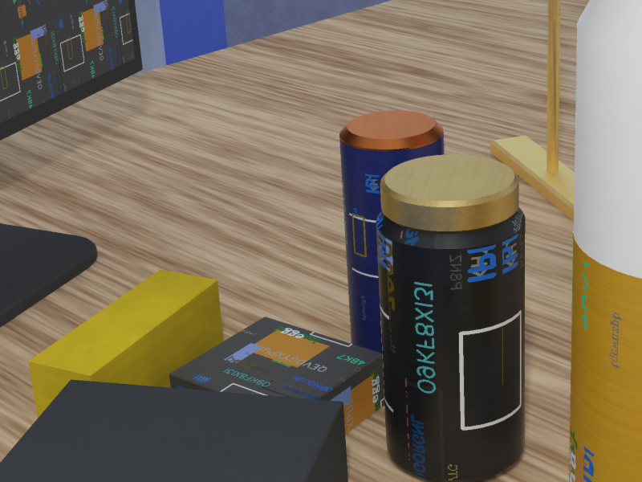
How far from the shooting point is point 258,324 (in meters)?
0.705

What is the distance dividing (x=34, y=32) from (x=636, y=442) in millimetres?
572

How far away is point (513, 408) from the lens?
602 mm

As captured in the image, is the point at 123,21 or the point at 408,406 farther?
the point at 123,21

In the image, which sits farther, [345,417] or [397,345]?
[345,417]

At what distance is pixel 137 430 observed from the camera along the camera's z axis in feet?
1.889

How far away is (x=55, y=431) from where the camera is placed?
0.579 meters

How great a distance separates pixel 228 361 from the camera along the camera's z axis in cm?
66.9

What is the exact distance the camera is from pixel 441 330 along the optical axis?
1.883 feet

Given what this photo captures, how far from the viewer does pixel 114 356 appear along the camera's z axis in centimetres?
64.5

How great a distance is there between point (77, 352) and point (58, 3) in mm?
354

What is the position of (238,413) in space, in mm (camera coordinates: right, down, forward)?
(-36, 76, 584)

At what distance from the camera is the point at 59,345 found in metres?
0.659

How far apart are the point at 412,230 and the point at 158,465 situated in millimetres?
146

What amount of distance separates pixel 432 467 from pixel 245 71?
28.13 inches

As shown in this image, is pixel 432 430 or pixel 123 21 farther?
pixel 123 21

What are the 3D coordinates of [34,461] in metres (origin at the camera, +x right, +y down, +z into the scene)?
(-0.121, 0.093, 0.558)

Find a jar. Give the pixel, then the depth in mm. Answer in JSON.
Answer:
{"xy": [453, 316], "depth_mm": 570}
